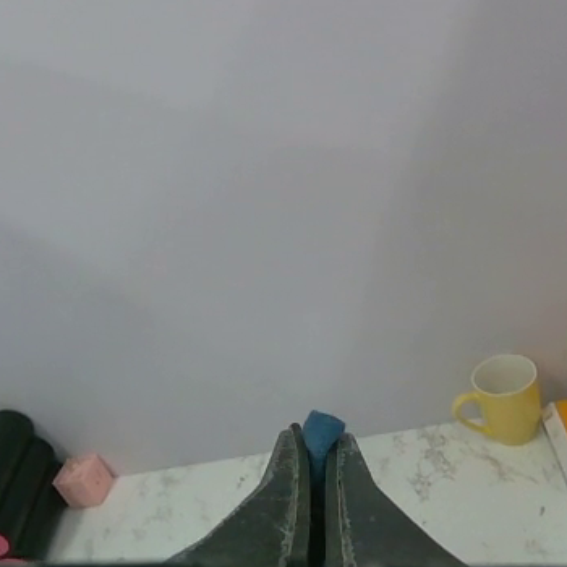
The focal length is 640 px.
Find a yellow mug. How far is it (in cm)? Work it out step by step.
Position in the image: (499, 396)
Edges: (488, 434), (522, 357)
Apparent span = sqrt((522 - 488)^2 + (434 - 357)^2) = 84 px
True span ≈ 11.1 cm
Distance from the camera = focal length * true span / apparent span = 640 * 11.1 / 84 = 84.6 cm
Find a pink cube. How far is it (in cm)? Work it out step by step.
Position in the image: (85, 480)
Edges: (68, 459), (101, 503)
Apparent span = sqrt((101 - 68)^2 + (503 - 459)^2) = 55 px
True span ≈ 9.1 cm
Distance from the camera = focal length * true span / apparent span = 640 * 9.1 / 55 = 105.9 cm
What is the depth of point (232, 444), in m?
0.987
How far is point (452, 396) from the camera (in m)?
0.884
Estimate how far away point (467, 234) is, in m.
0.733
